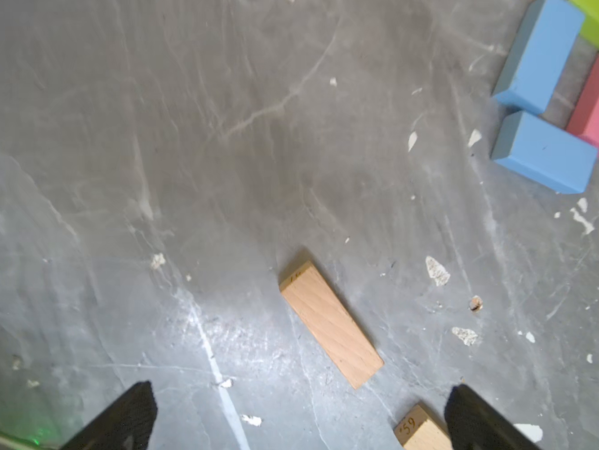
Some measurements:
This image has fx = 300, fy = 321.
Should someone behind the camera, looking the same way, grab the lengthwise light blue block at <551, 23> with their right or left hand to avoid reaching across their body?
Right
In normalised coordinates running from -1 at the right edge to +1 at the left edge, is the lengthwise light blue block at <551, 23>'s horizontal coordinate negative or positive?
Negative
